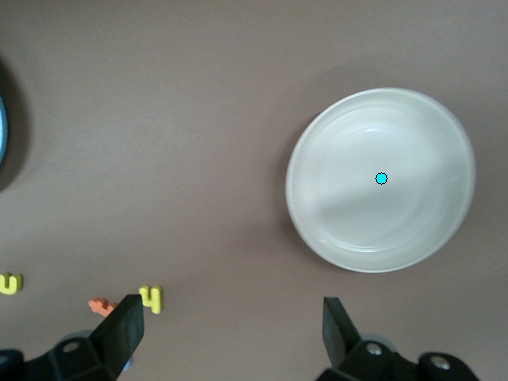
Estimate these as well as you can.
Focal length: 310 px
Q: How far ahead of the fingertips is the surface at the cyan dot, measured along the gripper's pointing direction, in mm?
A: Roughly 185 millimeters.
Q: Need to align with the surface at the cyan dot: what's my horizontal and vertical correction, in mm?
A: I'd say 153 millimeters right and 53 millimeters up.
